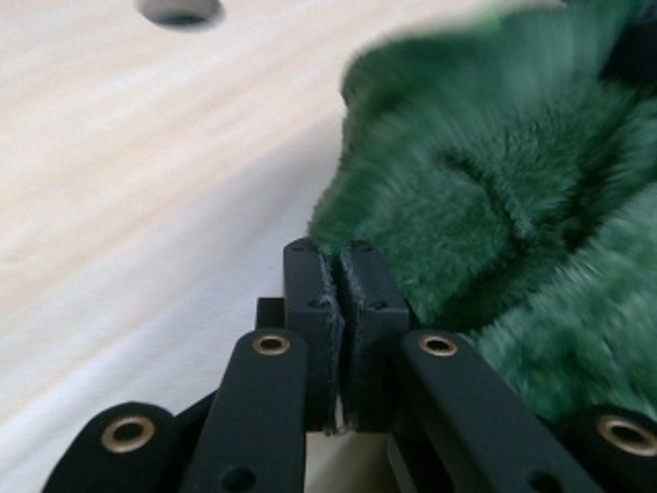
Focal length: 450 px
Determine whether the spot at 191,21 is positioned at a distance of less than 7 inches from the camera. True or false? Answer: False.
the depth at the spot at 191,395? Answer: 5.6 inches.
Tell me the distance from the camera to the spot at 397,140. Answer: 4.3 inches.
The spot at 247,93 — depth? Answer: 9.1 inches.
How far does the spot at 471,101 lie from the point of view of this shot? Answer: 5.2 inches.
i need the depth for the spot at 109,413 Answer: 2.3 inches.
At what distance from the camera does the spot at 157,101 appear? Answer: 8.4 inches.
